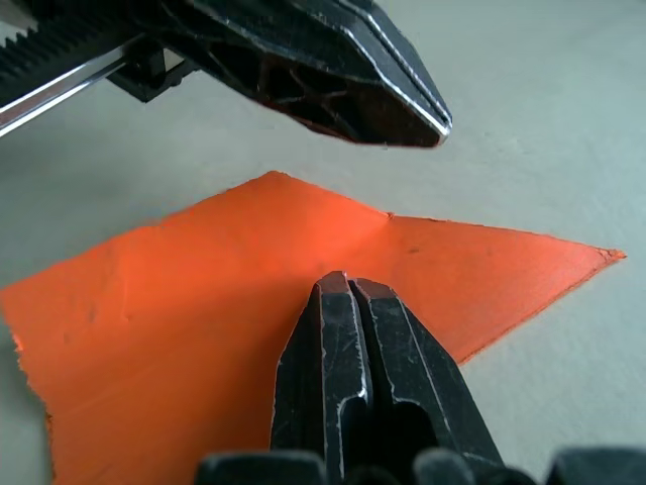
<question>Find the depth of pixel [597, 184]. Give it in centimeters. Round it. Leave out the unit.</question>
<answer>12</answer>
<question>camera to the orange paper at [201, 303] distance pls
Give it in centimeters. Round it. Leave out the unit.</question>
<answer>10</answer>
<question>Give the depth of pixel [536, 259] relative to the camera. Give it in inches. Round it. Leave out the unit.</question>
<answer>4</answer>
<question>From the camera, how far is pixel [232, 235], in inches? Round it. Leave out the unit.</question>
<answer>4</answer>
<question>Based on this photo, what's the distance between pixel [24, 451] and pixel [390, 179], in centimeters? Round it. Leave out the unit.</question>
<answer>12</answer>
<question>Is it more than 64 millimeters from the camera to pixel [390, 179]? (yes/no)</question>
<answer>Yes</answer>
